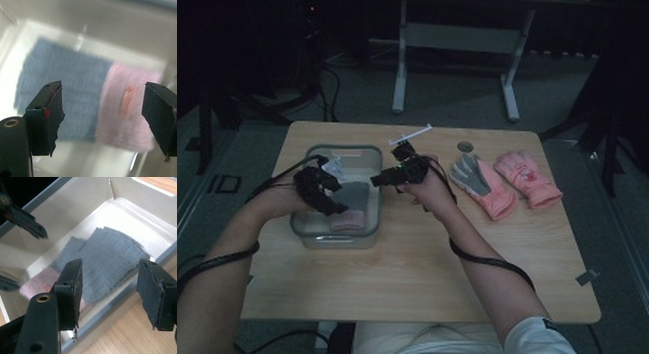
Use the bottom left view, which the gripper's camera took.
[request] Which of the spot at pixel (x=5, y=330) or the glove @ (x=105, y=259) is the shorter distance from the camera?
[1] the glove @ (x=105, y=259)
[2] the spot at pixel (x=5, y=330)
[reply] [2] the spot at pixel (x=5, y=330)
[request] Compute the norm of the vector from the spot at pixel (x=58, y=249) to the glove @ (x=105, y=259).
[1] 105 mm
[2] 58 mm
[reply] [1] 105 mm
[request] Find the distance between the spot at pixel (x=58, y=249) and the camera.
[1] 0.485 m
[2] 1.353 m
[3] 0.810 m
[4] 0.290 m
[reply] [4] 0.290 m
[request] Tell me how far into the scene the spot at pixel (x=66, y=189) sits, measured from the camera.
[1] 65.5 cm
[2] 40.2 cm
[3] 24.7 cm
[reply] [3] 24.7 cm
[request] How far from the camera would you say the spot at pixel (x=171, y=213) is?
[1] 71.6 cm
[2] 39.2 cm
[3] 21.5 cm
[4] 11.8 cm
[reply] [3] 21.5 cm
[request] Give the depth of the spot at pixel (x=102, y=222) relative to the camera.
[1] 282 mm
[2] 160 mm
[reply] [1] 282 mm
